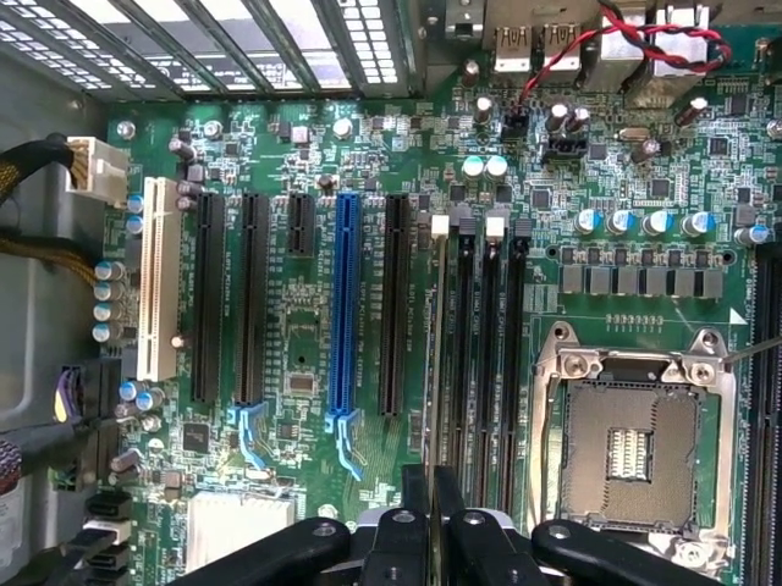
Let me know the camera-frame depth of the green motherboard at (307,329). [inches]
8.2 in
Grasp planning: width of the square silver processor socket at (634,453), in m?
0.047 m
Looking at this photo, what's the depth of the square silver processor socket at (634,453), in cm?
19.0 cm
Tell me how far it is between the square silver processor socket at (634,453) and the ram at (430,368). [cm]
8.7 cm
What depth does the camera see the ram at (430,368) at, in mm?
200 mm
